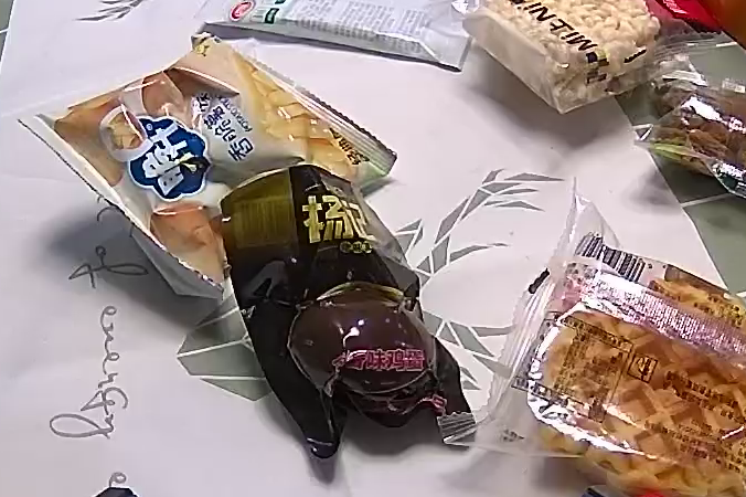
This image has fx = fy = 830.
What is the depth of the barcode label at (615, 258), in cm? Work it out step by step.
Physical size: about 2.3 cm
Edges: (580, 241), (643, 271)
Apparent size = sqrt((643 - 580)^2 + (271 - 241)^2) = 70 px
Distance from the camera = focal length * physical size / apparent size = 830 * 2.3 / 70 = 27.3 cm
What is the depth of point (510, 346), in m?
0.28
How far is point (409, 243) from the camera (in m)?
0.32
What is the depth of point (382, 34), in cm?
38.0
